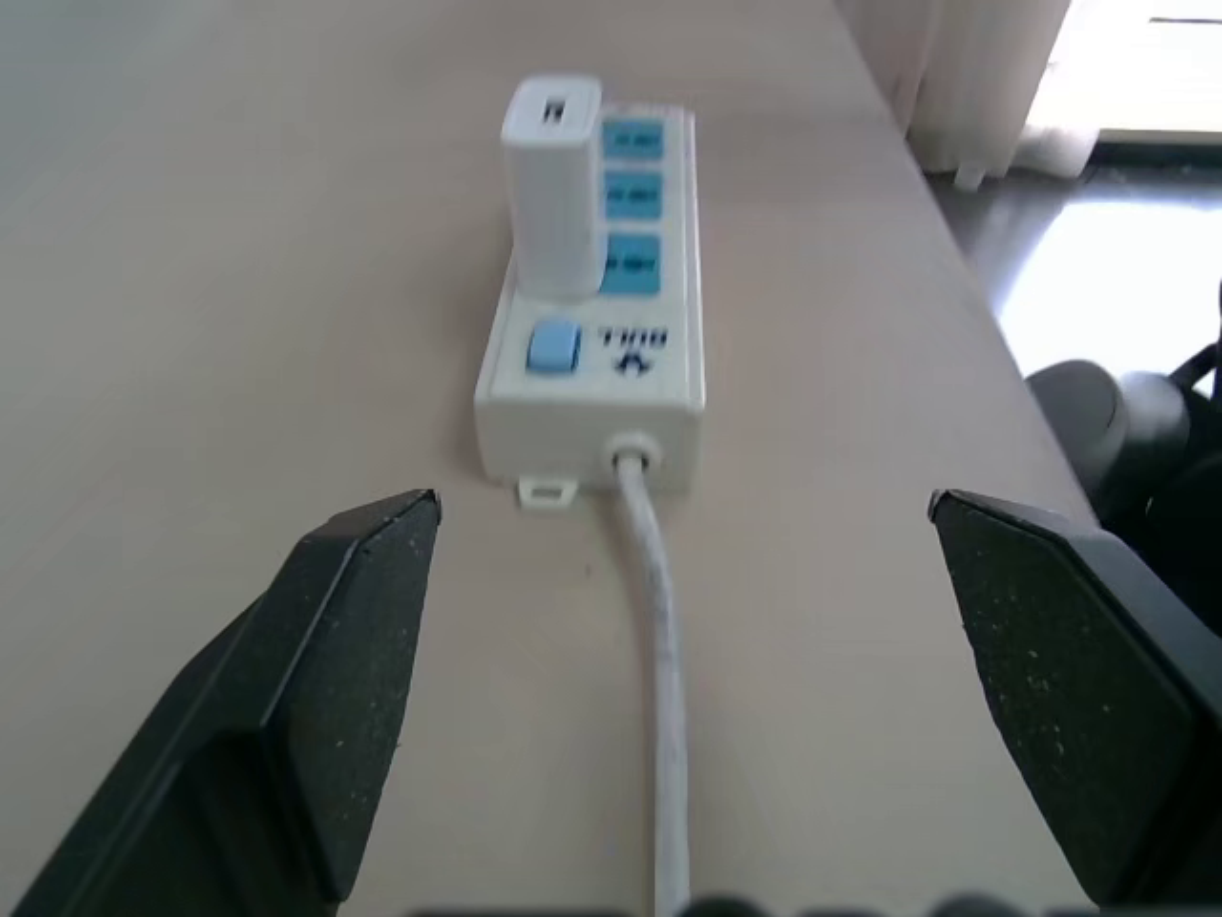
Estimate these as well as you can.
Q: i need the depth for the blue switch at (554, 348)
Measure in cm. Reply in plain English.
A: Seen from the camera, the blue switch at (554, 348) lies at a depth of 18.8 cm.
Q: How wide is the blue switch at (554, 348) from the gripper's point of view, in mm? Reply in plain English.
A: Width-wise, the blue switch at (554, 348) comes in at 12 mm.
